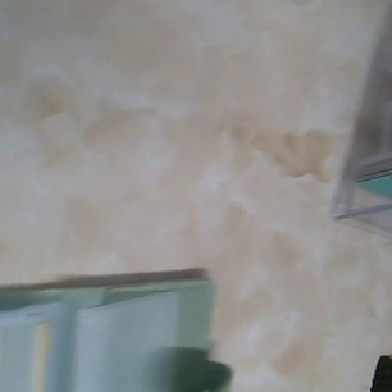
Prompt: How far into the scene is the surface at 58,63, counting from the camera?
Response: That's 0.173 m.

Prompt: How far into the scene is the surface at 99,374, counting from the camera?
Response: That's 0.193 m.

Prompt: How far into the scene is the surface at 69,136, counting from the camera?
Response: That's 0.180 m.

